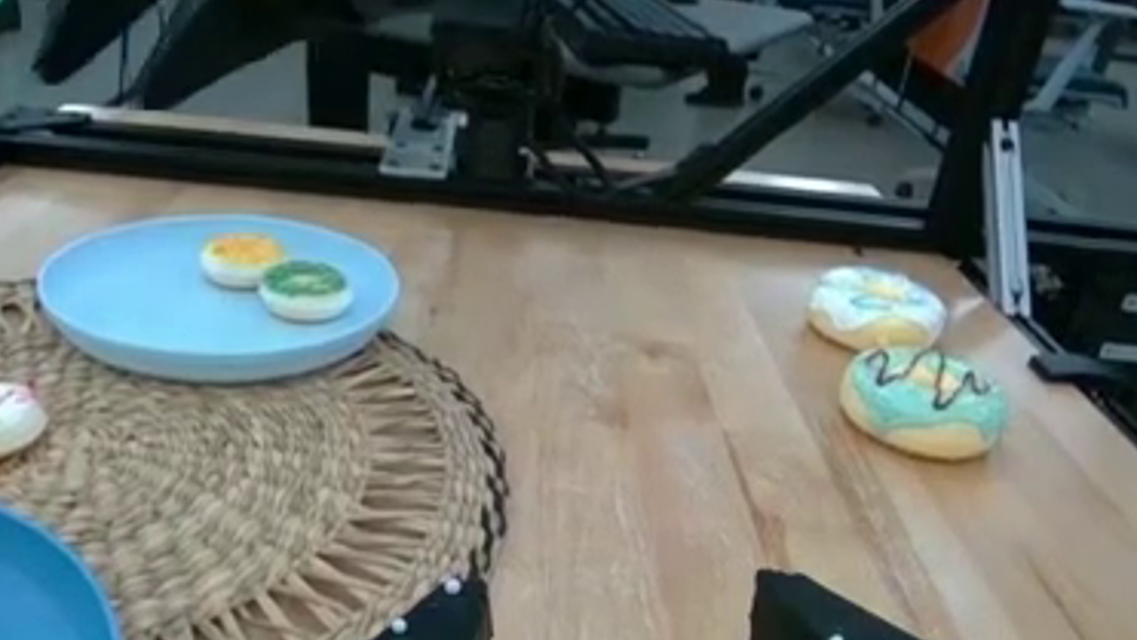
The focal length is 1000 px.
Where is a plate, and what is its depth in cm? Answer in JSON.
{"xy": [148, 320], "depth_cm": 51.7}
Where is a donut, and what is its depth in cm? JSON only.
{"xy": [917, 399], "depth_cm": 48.8}
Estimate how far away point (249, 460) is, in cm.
42.3
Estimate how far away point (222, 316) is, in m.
0.525
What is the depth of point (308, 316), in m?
0.523
